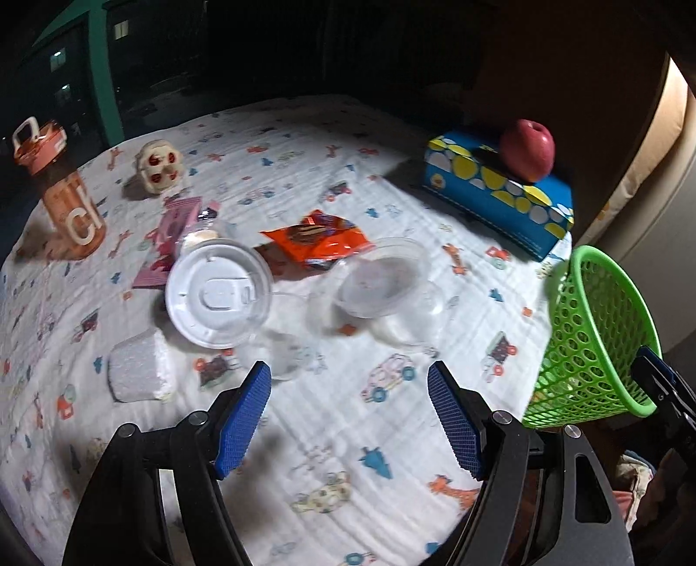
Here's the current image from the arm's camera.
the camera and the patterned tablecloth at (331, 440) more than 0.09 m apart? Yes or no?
Yes
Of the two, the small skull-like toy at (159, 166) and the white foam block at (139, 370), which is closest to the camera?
white foam block
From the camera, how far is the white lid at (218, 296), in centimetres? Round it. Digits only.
22
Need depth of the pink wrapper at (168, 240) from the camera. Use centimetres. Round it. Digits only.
27
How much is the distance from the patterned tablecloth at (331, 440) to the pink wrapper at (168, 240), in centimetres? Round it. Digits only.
28
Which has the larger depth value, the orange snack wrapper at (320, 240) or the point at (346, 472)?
orange snack wrapper at (320, 240)
